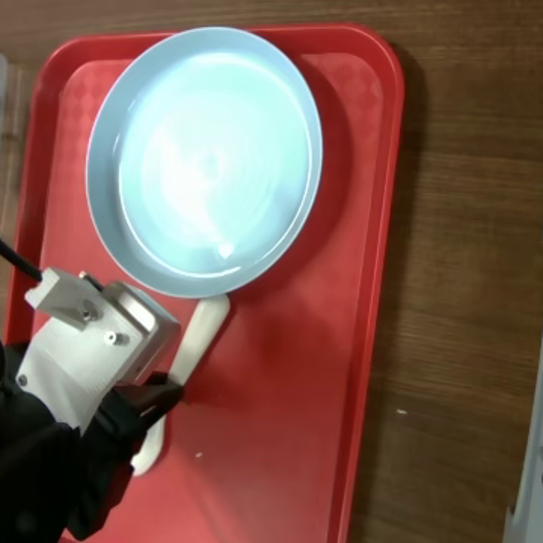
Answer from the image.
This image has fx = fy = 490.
how far sideways is the red tray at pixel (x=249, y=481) from the tool tip
Answer in inches.
Answer: Should be 1.7 inches left.
fingertips to the light blue plate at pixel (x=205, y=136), full move in tool frame pls
Answer in inches.
Answer: Approximately 3.0 inches left, 0.5 inches up and 11.2 inches forward.
What is the remaining forward travel for the fingers to reach the red tray, in inches?
Answer: 6.7 inches ahead.
